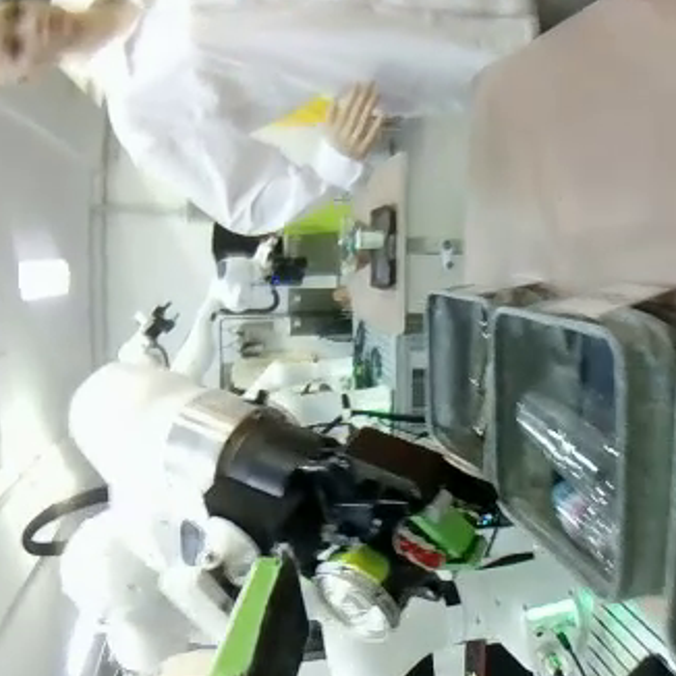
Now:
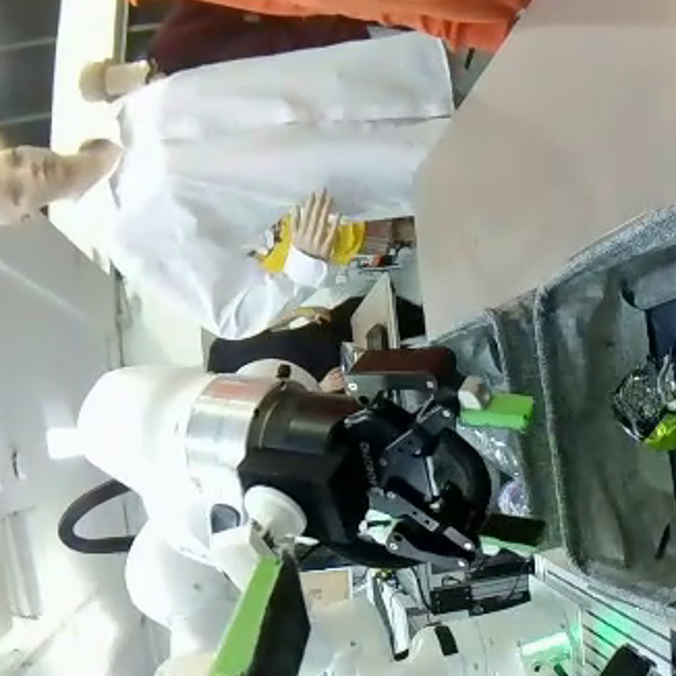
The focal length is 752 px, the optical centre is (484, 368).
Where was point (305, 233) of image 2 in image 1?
[343, 127]
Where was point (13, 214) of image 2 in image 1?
[9, 74]
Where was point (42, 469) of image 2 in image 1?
[14, 313]
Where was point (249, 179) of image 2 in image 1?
[286, 59]
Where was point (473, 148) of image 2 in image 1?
[570, 80]
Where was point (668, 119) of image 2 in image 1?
out of view
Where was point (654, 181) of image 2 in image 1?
out of view
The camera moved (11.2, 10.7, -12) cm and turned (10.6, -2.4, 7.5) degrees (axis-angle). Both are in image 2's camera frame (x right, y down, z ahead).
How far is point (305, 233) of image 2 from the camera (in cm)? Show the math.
In image 1: (343, 127)
Lens distortion: too large to triangulate
Depth ≈ 130.8 cm
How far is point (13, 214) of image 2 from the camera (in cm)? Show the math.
In image 1: (9, 74)
Lens distortion: too large to triangulate
Depth ≈ 119.5 cm
